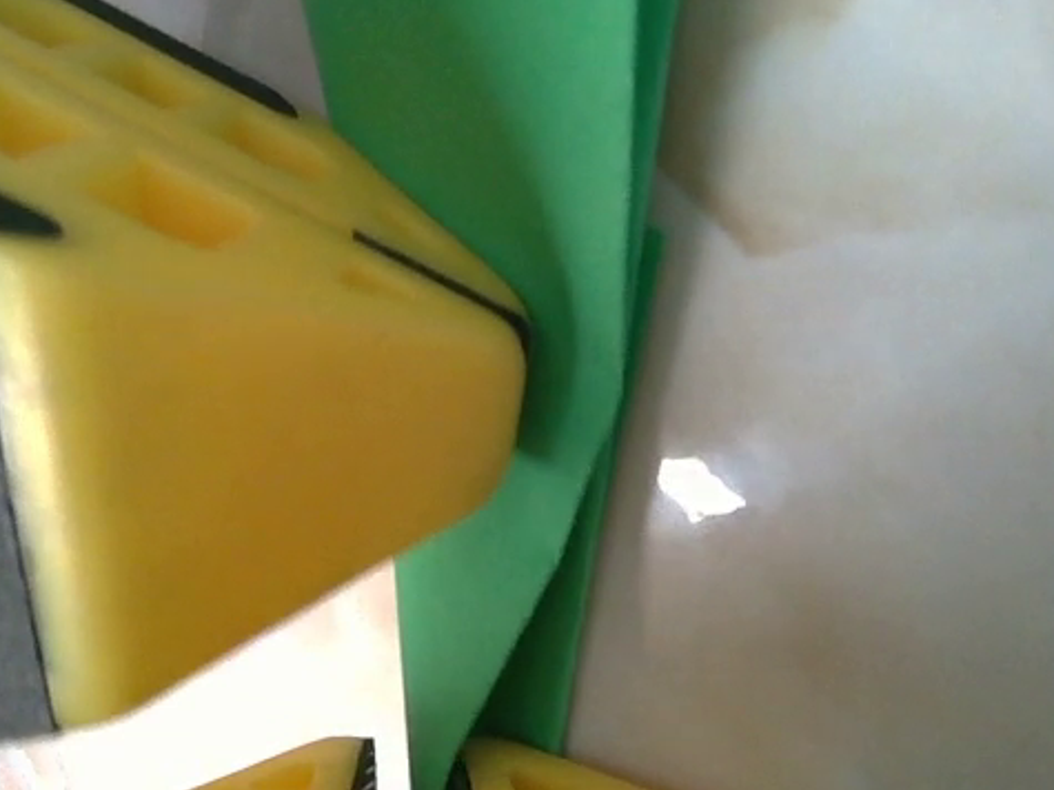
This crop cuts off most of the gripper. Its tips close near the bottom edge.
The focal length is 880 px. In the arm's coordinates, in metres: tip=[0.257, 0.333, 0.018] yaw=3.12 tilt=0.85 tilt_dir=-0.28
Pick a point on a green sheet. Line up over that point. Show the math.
Green sheet: at (493, 38)
Spot straight below the gripper: (414, 778)
Offset right in the image ≈ 0.011 m
Offset up in the image ≈ 0.071 m
Image right, in the arm's axes = (cos(yaw), sin(yaw)) = (cos(3.12), sin(3.12)) = (-1.000, 0.022)
Image up, in the arm's axes = (-sin(yaw), cos(yaw)) = (-0.022, -1.000)
Move = offset right × image right + offset up × image up = 0.011 × (-1.000, 0.022) + 0.071 × (-0.022, -1.000) = (-0.013, -0.071) m
New position = tip + move = (0.257, 0.333) + (-0.013, -0.071) = (0.244, 0.262) m
Length of the move = √((-0.013)² + (-0.071)²) = 0.072 m
Lined up before the move (within 0.02 m)? 0.072 ≥ 0.02, so no
